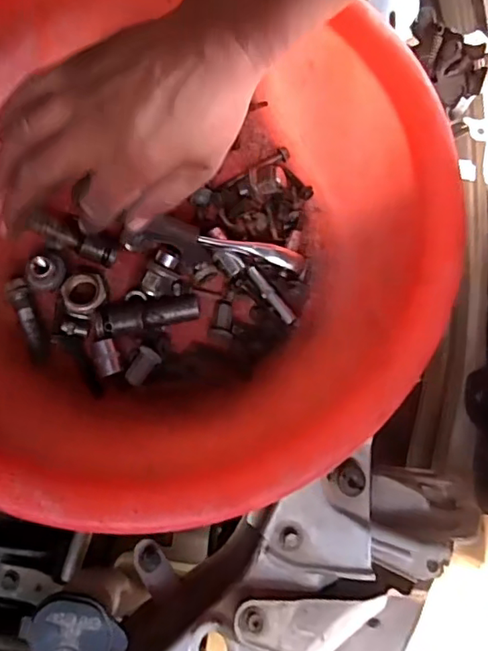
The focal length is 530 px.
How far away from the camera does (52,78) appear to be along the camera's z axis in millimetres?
286

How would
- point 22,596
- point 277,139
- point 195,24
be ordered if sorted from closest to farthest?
point 195,24 < point 277,139 < point 22,596

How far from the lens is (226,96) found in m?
0.284

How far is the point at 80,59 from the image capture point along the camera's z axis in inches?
11.30

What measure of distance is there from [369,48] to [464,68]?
0.187 m

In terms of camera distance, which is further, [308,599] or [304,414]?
[308,599]

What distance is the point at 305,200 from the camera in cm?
41.7

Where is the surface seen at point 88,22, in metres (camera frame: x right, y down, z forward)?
(-0.112, -0.220, 0.351)

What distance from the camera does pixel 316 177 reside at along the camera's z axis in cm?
40.8

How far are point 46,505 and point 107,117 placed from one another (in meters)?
0.200

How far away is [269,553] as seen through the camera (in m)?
0.386

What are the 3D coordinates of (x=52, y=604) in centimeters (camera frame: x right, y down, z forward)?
(-12.5, 17.7, 36.0)

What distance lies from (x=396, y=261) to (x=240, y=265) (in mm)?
111

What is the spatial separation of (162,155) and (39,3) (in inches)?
6.43

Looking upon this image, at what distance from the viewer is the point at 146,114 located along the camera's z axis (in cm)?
27.3

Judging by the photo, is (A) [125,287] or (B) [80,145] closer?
(B) [80,145]

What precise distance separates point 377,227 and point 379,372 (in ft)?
0.357

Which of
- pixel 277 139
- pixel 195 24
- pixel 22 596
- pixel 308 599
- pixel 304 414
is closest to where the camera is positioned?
pixel 195 24

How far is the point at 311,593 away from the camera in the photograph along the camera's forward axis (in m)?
0.385

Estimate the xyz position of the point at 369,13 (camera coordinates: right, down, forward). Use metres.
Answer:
(0.080, -0.199, 0.326)

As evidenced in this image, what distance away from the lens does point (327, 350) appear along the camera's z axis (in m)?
0.359

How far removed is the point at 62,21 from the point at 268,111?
17.2 cm

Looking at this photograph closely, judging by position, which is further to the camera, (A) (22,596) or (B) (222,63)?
(A) (22,596)
